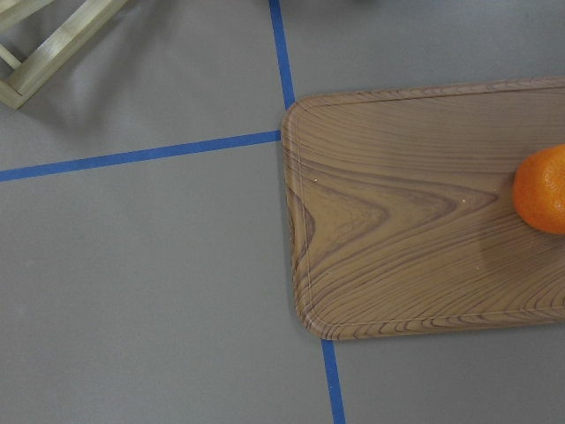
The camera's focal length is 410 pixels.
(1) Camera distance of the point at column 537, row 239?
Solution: Roughly 35.2 centimeters.
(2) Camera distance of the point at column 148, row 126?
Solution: Roughly 38.0 centimeters.
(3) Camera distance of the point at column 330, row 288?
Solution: Roughly 35.0 centimeters.
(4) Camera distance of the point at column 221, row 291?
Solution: Roughly 35.9 centimeters.
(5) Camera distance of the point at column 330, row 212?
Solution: Roughly 35.6 centimeters.
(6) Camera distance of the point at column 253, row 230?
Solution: Roughly 36.4 centimeters.
